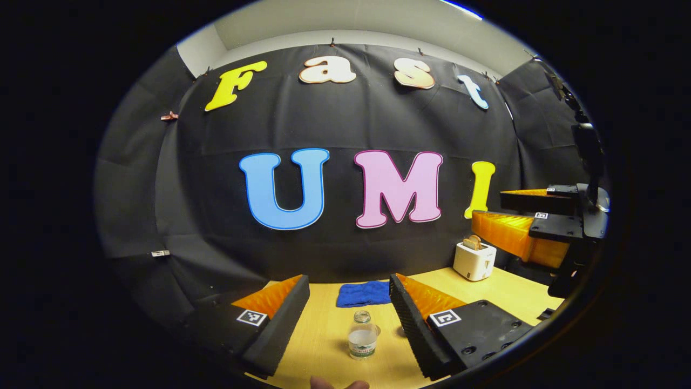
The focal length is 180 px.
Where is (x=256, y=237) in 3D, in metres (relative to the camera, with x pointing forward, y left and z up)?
(0.603, 0.350, -0.176)

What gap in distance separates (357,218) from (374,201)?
3.45 inches

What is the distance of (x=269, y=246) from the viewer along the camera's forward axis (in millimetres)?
614

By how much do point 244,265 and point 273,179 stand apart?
466 mm

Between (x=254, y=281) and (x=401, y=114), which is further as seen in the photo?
(x=254, y=281)

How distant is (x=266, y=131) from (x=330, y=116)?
247mm

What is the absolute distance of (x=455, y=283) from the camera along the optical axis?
55.5 centimetres

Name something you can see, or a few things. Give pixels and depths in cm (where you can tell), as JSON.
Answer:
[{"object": "folded blue cloth", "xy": [363, 294], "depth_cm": 58.1}, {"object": "wooden table", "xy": [324, 335]}, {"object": "white toaster", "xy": [473, 259], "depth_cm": 53.5}, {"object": "small clear water bottle", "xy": [361, 335]}]

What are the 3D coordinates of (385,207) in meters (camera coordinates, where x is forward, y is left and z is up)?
(0.607, -0.145, -0.039)

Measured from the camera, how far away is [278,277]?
662 millimetres

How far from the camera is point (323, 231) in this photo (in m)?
0.611

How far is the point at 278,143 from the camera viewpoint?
1.854ft

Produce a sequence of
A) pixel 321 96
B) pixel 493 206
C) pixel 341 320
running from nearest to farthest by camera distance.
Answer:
pixel 341 320 → pixel 321 96 → pixel 493 206

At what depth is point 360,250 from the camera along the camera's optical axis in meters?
0.642

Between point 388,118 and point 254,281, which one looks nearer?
point 388,118

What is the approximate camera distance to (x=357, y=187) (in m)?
0.596

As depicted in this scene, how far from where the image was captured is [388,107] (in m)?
0.589

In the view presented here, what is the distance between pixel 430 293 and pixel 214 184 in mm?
763
